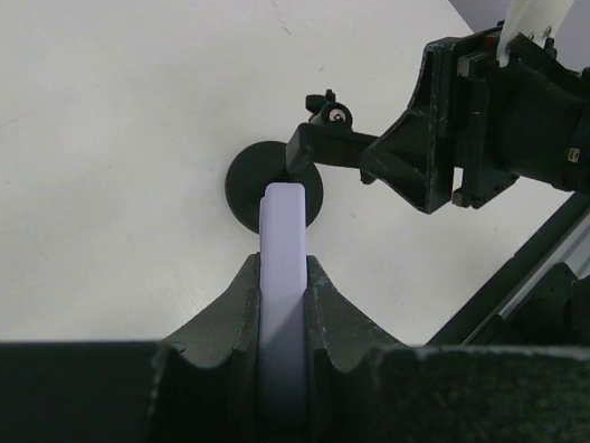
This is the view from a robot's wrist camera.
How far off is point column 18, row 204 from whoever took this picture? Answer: About 410 millimetres.
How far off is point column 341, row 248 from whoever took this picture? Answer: About 509 millimetres.
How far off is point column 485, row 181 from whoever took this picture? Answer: About 255 millimetres.
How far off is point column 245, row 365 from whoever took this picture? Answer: About 71 millimetres.
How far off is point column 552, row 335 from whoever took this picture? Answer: About 520 millimetres.
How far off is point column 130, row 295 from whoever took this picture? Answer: About 421 millimetres.
